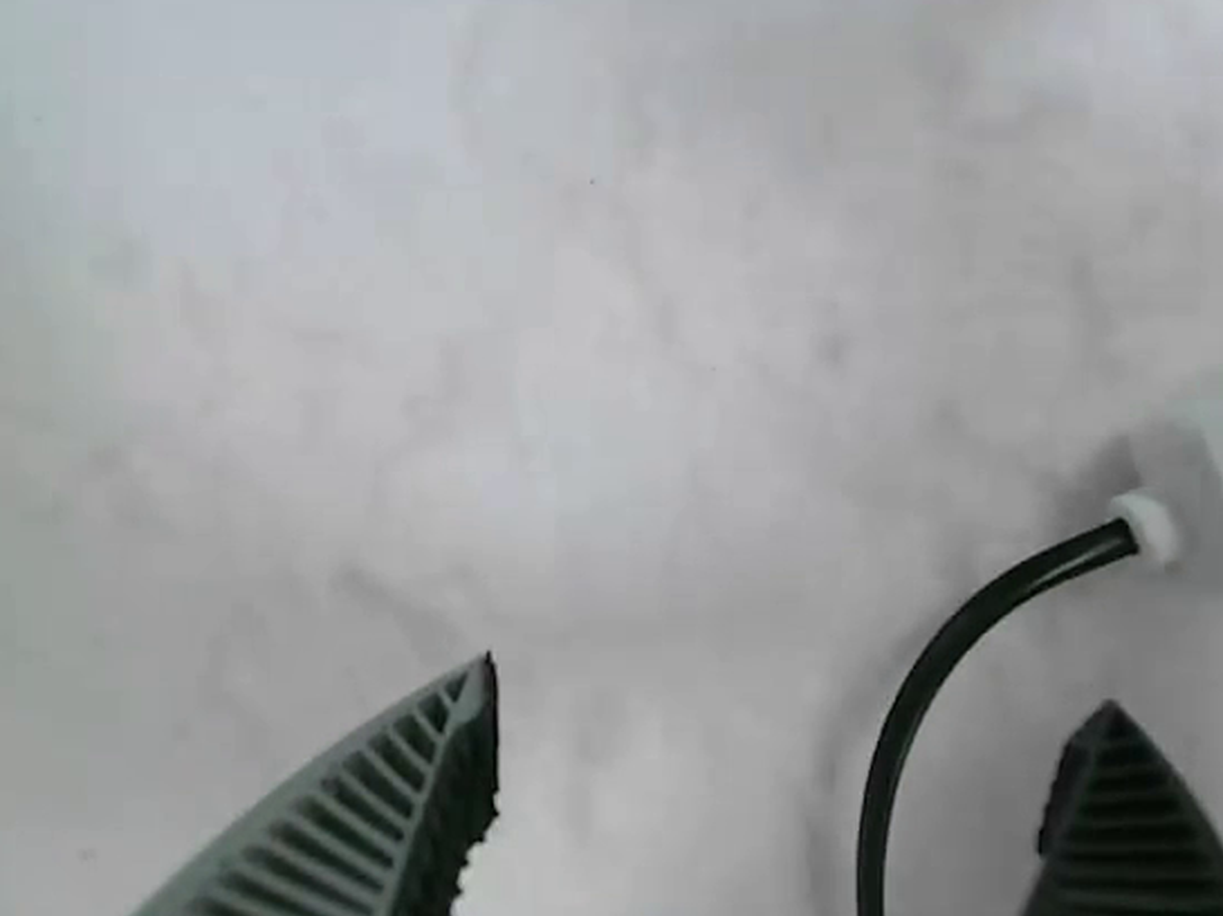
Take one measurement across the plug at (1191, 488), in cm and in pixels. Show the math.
Physical size ~ 2.9 cm
Edges: (1191, 391), (1191, 580)
Size in pixels = 580 - 391 = 189 px
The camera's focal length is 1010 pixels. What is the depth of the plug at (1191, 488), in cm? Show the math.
Distance = focal length * physical size / size in pixels = 1010 * 2.9 / 189 = 15.5 cm
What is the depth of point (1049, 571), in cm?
15.3
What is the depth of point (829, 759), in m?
0.158
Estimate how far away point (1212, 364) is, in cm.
15.5
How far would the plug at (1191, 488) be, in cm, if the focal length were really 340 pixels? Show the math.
Distance = focal length * physical size / size in pixels = 340 * 2.9 / 189 = 5.2 cm
